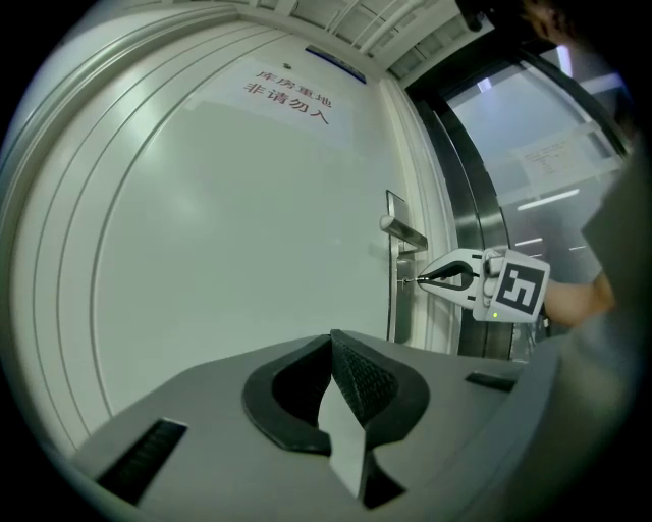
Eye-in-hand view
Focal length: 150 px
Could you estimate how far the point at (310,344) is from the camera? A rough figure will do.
Seen from the camera, the point at (310,344) lies at a depth of 4 inches.
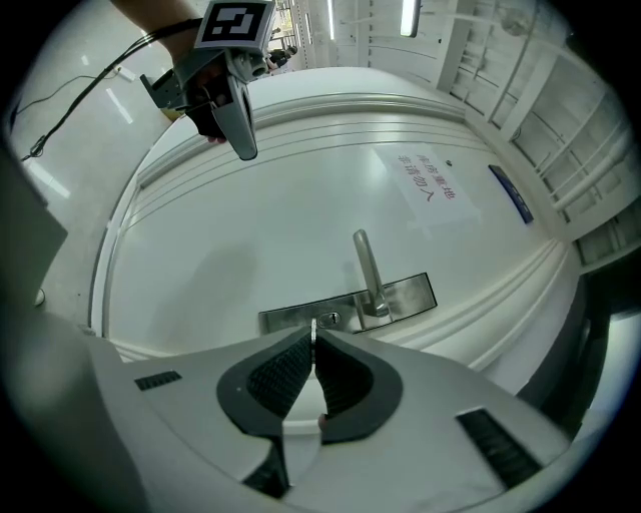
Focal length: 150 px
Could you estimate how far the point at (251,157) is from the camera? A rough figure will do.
Seen from the camera, the point at (251,157) lies at a depth of 7 inches.
